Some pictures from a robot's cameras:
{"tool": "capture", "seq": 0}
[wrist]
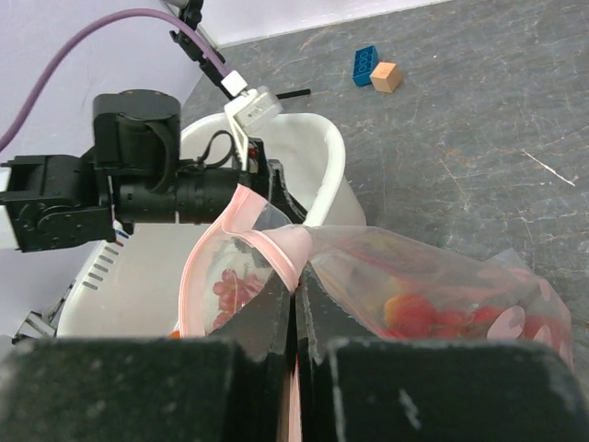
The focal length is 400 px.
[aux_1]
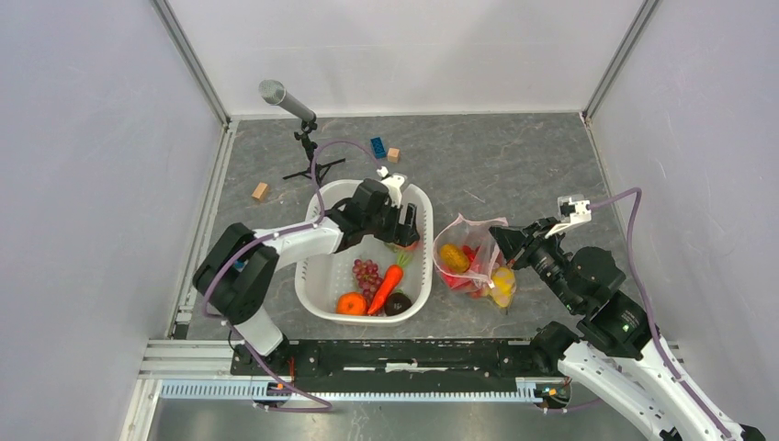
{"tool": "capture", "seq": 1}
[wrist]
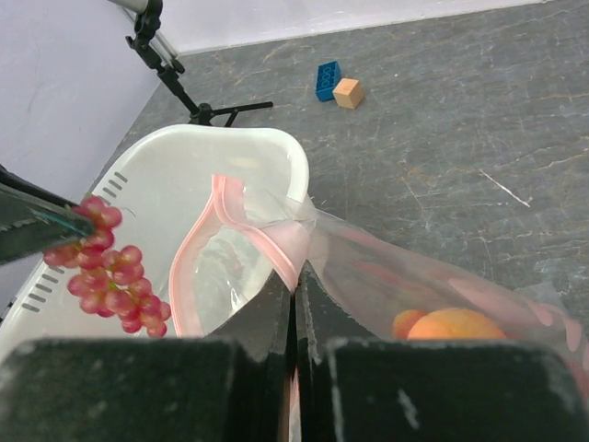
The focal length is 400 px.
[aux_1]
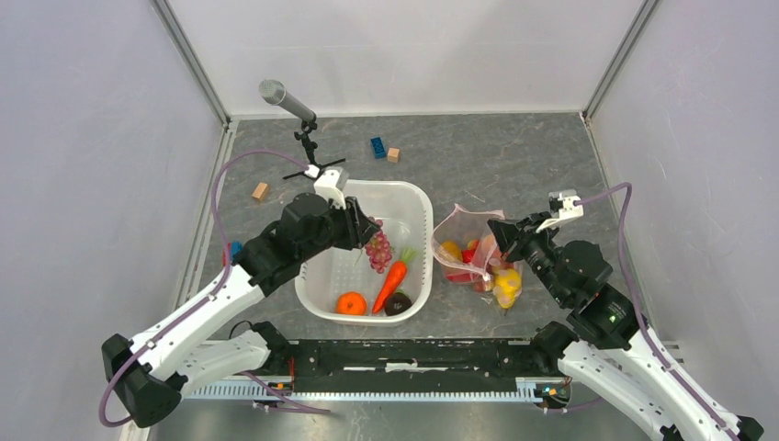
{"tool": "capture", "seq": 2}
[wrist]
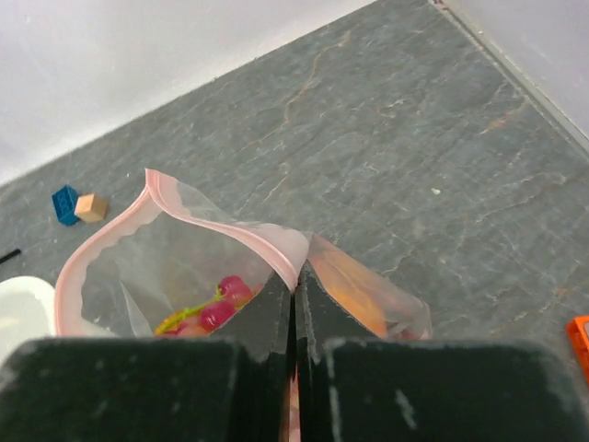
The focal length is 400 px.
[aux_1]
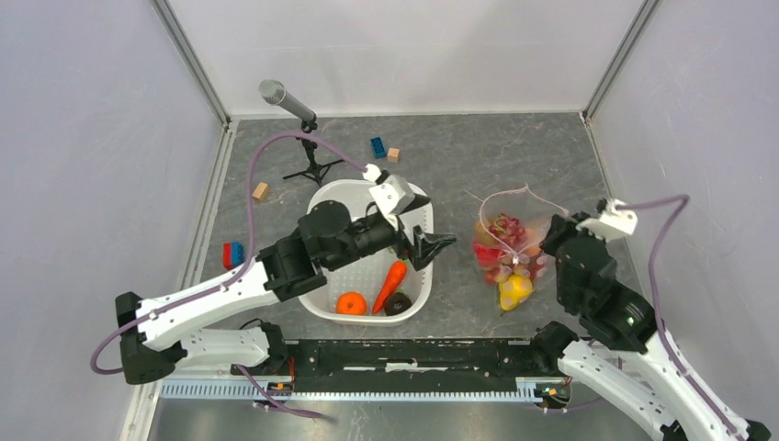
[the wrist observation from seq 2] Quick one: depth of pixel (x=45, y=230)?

63.3 cm

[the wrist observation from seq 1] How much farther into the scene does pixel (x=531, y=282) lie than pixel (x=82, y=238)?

6.2 cm

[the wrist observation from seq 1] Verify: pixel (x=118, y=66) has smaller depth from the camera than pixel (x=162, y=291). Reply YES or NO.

NO

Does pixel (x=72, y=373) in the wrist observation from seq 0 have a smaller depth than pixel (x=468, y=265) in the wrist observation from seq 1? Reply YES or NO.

YES

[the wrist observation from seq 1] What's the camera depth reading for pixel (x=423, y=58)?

57.8 cm

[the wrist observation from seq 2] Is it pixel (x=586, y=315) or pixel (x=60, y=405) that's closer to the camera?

pixel (x=60, y=405)

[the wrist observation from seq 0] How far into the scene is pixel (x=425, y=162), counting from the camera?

49.1 cm

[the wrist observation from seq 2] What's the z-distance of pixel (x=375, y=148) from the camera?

50.4 cm

